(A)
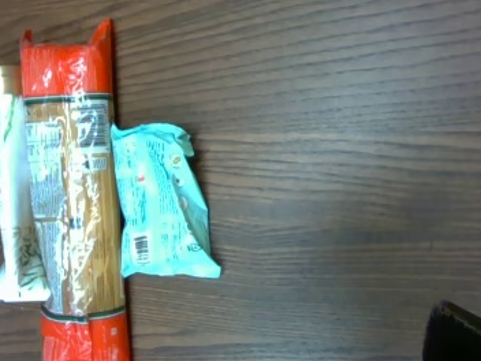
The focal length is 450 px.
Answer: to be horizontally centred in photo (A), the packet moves right.
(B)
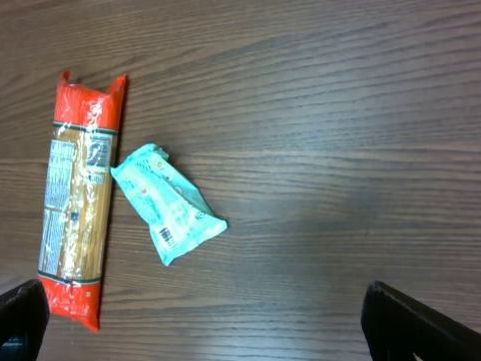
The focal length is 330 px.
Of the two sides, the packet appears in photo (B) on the left.
